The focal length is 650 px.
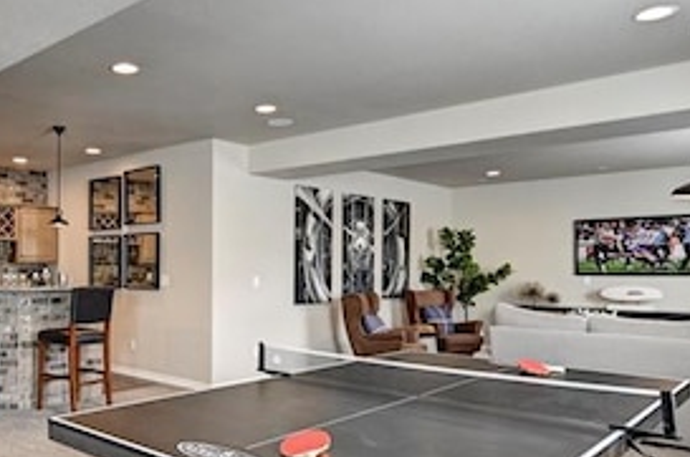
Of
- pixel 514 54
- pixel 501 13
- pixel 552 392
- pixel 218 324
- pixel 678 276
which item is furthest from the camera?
pixel 678 276

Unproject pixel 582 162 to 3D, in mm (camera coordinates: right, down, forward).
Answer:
(2583, -670, 8380)

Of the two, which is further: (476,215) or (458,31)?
(476,215)

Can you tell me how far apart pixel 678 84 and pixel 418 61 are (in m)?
1.62

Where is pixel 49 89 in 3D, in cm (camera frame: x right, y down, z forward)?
(-217, -100, 457)

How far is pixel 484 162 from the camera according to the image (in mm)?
8178

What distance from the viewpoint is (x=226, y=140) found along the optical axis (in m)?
6.50

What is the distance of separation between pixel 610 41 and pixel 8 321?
15.7 ft

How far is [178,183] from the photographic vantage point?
6.64m

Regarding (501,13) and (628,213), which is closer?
(501,13)

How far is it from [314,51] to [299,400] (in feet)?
8.06

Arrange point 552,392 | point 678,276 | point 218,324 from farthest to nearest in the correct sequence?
point 678,276 → point 218,324 → point 552,392

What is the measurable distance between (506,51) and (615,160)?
15.0 feet

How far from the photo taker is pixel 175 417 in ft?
6.03

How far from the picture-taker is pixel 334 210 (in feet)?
26.6

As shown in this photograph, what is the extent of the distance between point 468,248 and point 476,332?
1768 mm

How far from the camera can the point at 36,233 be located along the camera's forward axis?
25.3 ft

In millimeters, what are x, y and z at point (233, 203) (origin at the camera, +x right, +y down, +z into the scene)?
(-1181, -230, 6618)

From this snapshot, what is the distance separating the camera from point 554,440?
1.78 m

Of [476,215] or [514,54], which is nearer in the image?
[514,54]

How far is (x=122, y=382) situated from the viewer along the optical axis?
6390 millimetres

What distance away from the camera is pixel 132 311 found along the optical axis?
7.03 metres

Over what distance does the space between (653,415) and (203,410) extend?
1387 millimetres
